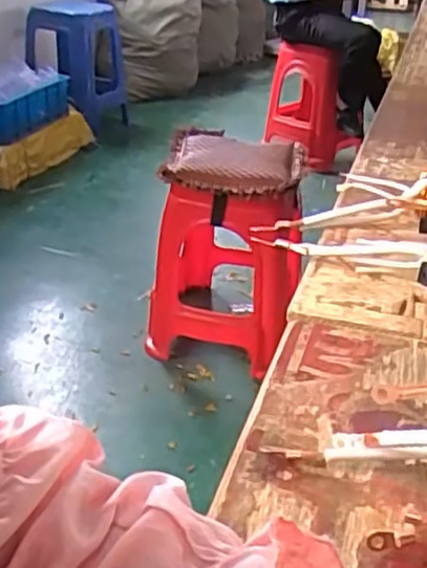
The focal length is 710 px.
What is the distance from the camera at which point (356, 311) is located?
59.5cm

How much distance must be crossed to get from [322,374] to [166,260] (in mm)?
1215

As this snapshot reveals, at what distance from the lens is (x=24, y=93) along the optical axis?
253.2 centimetres

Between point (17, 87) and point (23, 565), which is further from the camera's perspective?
point (17, 87)

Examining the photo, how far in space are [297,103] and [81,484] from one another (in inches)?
99.50

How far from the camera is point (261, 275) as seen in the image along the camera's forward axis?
1.580 meters

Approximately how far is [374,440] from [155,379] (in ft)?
4.238

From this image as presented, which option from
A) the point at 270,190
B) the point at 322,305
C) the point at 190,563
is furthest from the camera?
the point at 270,190

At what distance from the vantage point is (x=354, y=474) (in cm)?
43.5

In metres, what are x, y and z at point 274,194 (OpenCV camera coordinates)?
(0.129, -0.190, 1.488)

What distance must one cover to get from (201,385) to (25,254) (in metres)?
0.837

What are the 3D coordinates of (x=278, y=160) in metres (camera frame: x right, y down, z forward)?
(0.146, -0.277, 1.579)

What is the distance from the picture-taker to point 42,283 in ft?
6.723

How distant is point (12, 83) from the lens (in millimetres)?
2549

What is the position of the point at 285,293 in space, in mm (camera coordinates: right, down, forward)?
(162, 22, 1583)

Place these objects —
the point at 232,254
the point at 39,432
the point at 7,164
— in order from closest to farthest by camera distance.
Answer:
1. the point at 39,432
2. the point at 232,254
3. the point at 7,164

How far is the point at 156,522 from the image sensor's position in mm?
303

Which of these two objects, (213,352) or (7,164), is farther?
(7,164)

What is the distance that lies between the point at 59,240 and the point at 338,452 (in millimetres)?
1956

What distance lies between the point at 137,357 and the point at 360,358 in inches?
48.89

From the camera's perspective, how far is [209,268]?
6.292ft

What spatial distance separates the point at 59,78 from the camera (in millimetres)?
2670
